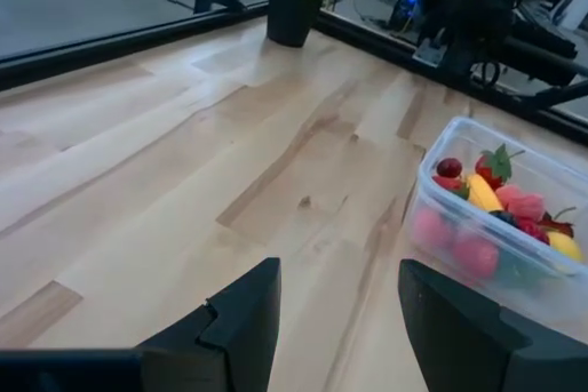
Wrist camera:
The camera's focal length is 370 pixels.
camera to the strawberry @ (476,245) distance pls
Use inches.
approx. 10.4 in
Estimate the left/right move needed to align the gripper with the strawberry @ (476,245). Use inches.
right by 4.3 in
